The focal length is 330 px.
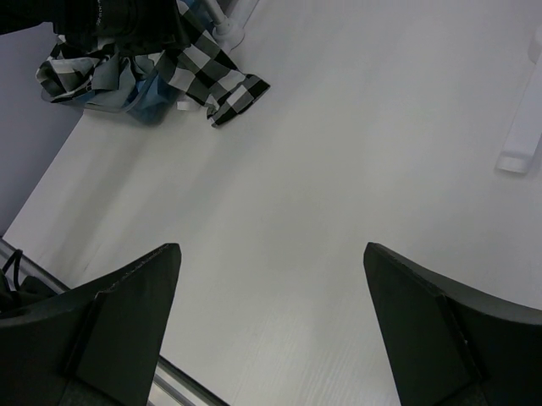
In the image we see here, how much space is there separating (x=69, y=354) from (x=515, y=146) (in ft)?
1.38

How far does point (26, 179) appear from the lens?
2.392 ft

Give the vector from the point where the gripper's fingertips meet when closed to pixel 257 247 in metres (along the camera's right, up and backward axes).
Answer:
(-0.020, -0.035, -0.297)

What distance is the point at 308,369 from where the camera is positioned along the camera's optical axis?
363mm

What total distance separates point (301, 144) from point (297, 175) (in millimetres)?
52

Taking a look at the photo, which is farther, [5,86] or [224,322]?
[5,86]

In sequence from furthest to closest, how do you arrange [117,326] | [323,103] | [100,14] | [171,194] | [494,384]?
[171,194]
[323,103]
[100,14]
[117,326]
[494,384]

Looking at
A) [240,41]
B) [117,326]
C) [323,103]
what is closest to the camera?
[117,326]

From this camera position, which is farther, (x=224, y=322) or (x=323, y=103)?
(x=323, y=103)

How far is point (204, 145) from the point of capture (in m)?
0.56

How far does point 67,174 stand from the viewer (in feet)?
2.25

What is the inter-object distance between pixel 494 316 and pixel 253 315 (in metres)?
0.37

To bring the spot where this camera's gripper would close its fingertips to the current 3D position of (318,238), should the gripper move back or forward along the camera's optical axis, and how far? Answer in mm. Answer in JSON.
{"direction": "forward", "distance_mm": 269}

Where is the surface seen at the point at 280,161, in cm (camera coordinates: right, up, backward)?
(0.9, 6.6, -48.8)

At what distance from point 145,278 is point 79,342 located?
0.04m

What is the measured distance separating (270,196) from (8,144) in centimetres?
60.1

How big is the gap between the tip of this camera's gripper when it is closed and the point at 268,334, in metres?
0.28

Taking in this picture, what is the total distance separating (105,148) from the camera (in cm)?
67.0

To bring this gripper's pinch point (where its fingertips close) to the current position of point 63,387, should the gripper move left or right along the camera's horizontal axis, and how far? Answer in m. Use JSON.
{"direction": "left", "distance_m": 0.043}

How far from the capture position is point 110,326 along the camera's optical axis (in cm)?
8.8

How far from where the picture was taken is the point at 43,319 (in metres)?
0.07

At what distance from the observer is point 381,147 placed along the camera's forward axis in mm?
434

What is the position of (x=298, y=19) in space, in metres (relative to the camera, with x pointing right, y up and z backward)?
(0.044, 0.340, -0.599)

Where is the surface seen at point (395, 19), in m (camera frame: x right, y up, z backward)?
(0.189, 0.293, -0.511)

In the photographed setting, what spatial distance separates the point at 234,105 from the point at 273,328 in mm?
357

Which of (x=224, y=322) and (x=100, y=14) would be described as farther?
(x=224, y=322)

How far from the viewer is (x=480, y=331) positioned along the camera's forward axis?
6.6cm
